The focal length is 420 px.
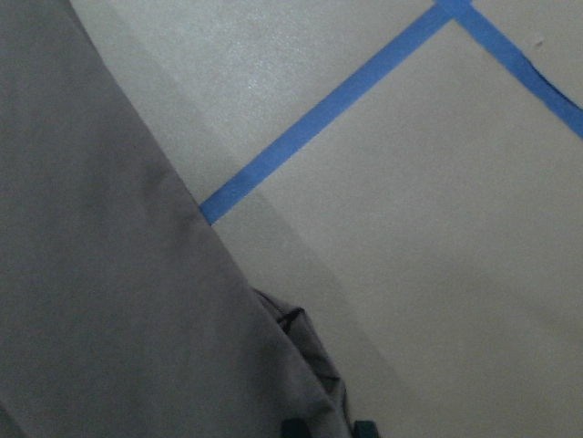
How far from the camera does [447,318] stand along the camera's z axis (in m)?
0.17

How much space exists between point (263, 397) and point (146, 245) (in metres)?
0.08

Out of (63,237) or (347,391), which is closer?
(347,391)

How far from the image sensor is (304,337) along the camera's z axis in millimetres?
170

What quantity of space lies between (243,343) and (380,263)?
6.4cm

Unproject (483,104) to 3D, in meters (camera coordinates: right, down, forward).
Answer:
(0.080, -0.047, 0.176)

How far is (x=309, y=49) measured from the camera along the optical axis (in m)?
0.19

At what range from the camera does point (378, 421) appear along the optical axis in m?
0.16

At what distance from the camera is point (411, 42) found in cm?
18.5

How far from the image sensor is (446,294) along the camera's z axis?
6.58 inches

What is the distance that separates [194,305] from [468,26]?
167mm

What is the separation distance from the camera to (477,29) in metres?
0.18

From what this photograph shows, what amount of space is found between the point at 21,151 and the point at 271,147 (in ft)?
0.38

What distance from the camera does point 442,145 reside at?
176 millimetres

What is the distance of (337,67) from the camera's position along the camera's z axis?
189 millimetres

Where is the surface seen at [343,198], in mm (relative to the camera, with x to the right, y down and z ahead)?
(22, -8, 178)

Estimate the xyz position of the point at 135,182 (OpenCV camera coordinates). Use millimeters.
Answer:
(-71, -16, 189)

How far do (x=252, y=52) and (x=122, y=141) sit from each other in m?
0.07

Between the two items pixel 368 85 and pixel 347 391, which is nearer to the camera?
pixel 347 391

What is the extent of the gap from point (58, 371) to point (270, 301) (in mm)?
96

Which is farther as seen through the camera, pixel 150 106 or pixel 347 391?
pixel 150 106
